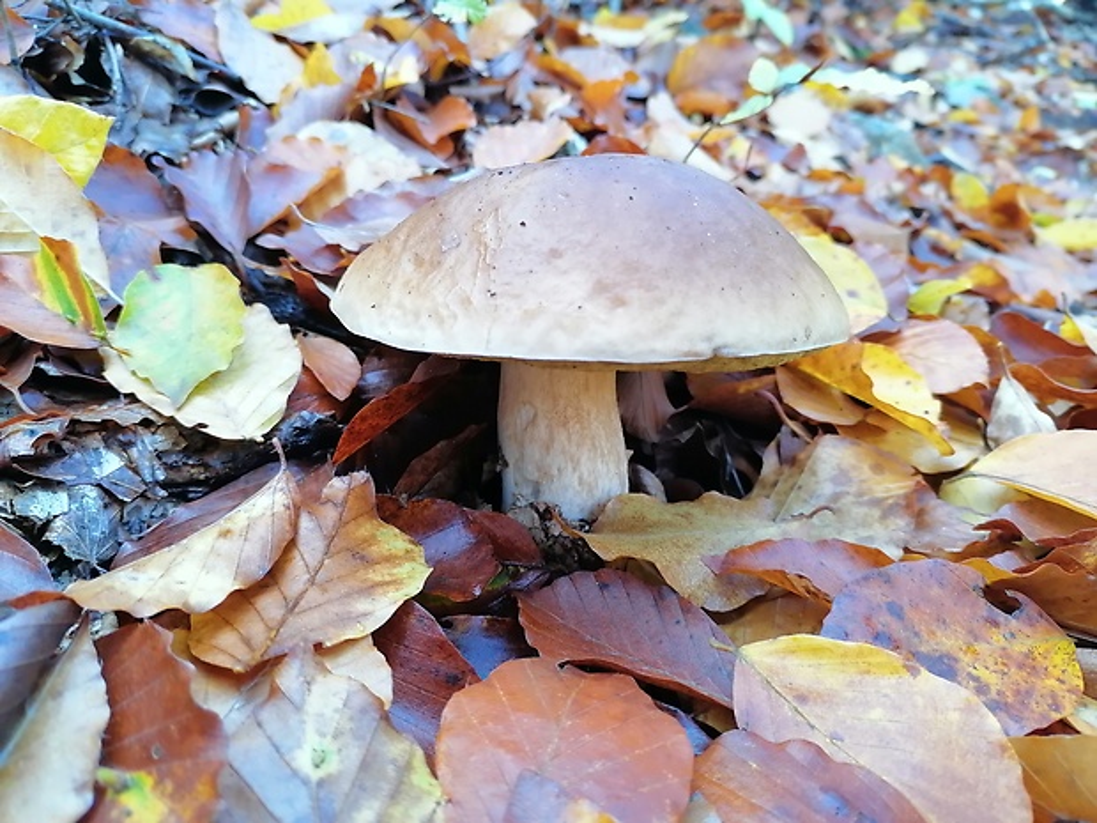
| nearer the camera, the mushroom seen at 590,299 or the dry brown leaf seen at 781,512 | mushroom |
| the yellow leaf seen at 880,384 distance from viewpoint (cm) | 33.0 |
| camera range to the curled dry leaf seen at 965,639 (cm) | 23.7 |
